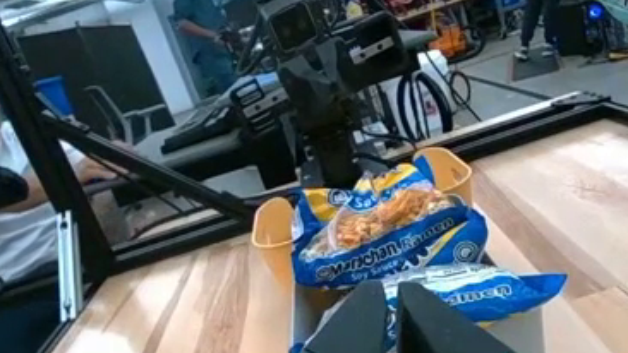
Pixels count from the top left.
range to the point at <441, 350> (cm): 7.2
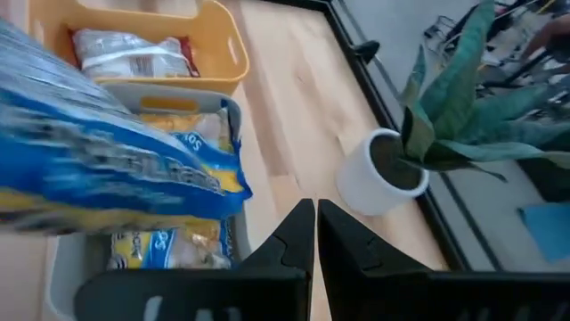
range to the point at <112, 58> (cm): 31.9
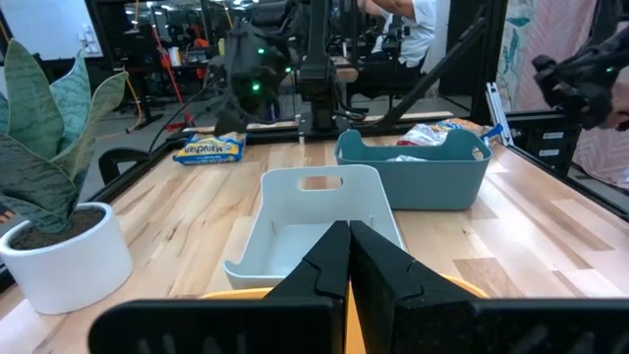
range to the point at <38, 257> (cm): 28.4
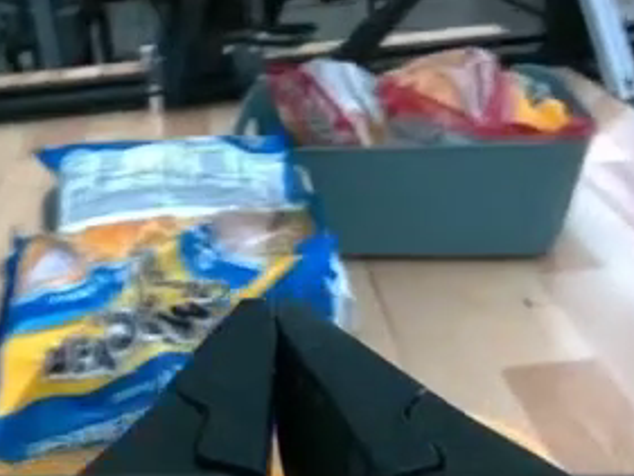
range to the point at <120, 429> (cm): 21.6
